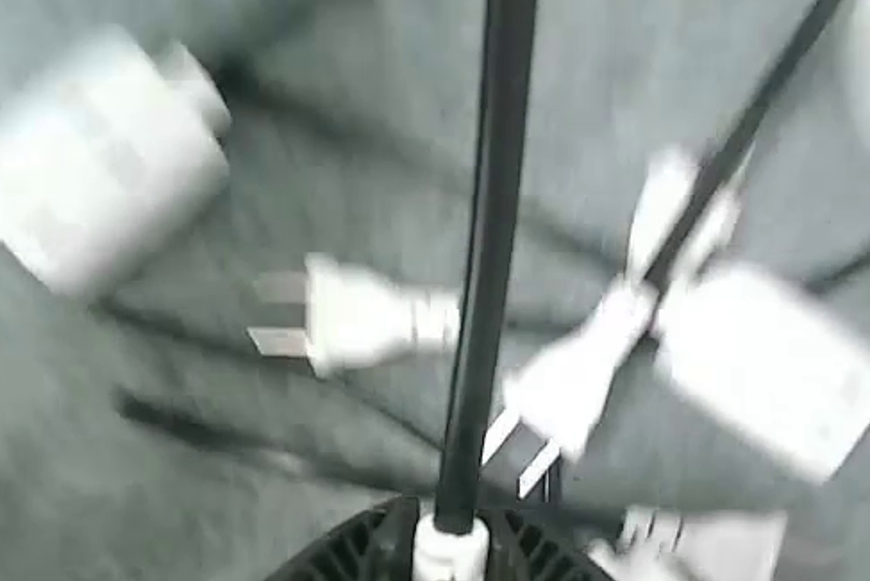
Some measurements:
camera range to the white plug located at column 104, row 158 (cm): 17.3
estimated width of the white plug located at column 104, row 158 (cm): 5.8
